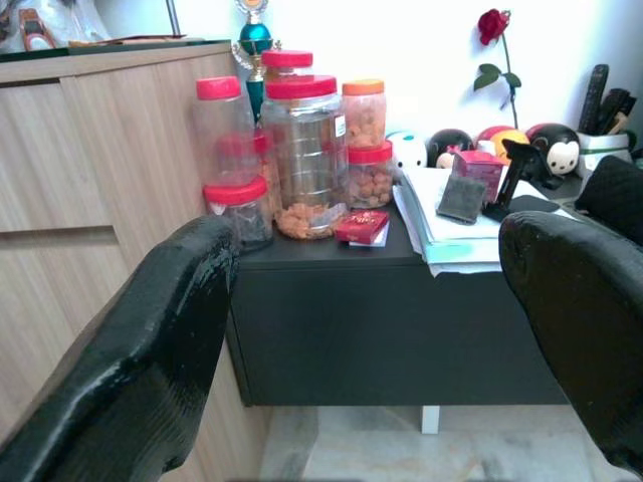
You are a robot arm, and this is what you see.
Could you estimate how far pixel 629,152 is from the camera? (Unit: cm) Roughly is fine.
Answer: approximately 85 cm
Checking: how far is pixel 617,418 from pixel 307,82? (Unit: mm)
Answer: approximately 607 mm
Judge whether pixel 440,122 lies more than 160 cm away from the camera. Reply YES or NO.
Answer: NO
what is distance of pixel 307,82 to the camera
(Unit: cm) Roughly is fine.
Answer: approximately 61 cm
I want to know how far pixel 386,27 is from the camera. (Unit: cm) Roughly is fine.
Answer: approximately 85 cm
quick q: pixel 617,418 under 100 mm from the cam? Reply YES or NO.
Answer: YES
